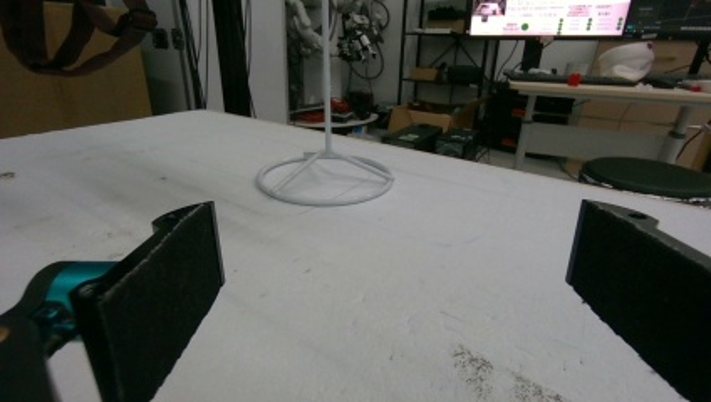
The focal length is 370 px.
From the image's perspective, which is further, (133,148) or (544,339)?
(133,148)

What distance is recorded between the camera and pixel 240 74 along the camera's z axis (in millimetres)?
1267

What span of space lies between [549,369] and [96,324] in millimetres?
173

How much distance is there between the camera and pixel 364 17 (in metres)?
2.825

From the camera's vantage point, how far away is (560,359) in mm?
165

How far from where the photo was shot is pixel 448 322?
18.7cm

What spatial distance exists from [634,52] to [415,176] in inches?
60.79

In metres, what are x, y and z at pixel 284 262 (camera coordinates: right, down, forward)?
(-0.045, 0.040, 0.234)

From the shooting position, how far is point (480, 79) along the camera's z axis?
2.722 m

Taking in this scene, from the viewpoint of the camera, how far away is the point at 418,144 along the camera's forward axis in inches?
64.15

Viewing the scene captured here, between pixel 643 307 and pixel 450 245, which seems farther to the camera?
pixel 450 245

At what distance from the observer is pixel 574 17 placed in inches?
56.81

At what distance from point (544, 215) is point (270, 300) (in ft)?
0.764

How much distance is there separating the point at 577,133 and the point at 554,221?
159.1cm

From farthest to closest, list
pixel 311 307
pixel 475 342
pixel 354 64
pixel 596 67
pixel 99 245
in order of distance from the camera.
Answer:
pixel 354 64
pixel 596 67
pixel 99 245
pixel 311 307
pixel 475 342

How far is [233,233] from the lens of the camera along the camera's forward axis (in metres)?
0.268

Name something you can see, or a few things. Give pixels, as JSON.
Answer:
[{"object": "strap", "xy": [76, 32]}]

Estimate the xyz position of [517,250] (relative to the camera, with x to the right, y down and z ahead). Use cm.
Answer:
(11.2, 3.4, 25.1)
